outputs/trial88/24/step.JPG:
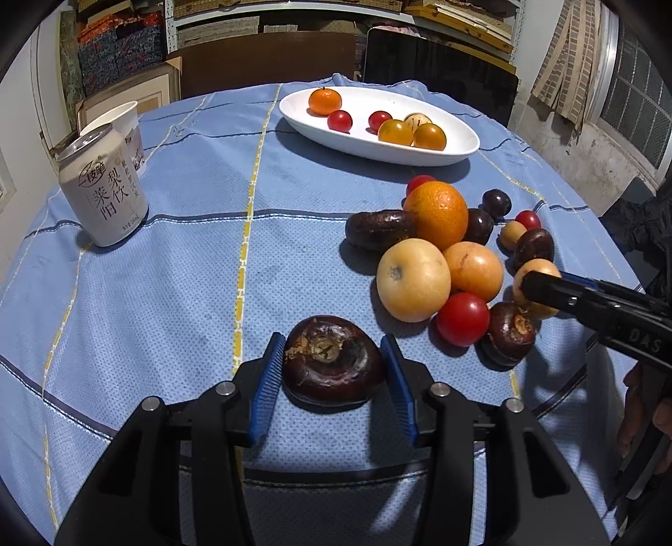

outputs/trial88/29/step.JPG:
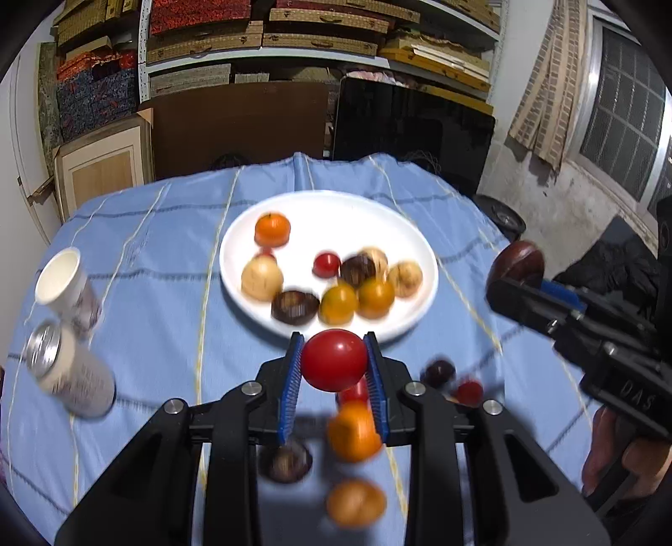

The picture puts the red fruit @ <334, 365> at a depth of 99 mm.
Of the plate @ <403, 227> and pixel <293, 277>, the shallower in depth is pixel <293, 277>.
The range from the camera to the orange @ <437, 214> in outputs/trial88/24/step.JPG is 142 mm.
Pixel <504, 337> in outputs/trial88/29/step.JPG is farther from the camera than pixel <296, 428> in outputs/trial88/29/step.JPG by 83 mm.
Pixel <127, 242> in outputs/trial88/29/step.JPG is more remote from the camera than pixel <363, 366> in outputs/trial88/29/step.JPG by 203 mm.
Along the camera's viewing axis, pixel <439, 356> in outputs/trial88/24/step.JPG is 129 mm out.
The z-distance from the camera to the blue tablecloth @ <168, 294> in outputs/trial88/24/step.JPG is 137 mm.
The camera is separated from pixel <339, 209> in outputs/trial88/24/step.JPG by 191 mm.
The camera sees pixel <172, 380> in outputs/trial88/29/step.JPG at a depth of 192 mm.
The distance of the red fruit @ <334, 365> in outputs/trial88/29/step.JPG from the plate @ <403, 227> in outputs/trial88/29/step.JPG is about 293 mm.
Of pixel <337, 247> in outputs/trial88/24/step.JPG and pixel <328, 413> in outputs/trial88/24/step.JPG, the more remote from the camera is pixel <337, 247> in outputs/trial88/24/step.JPG.
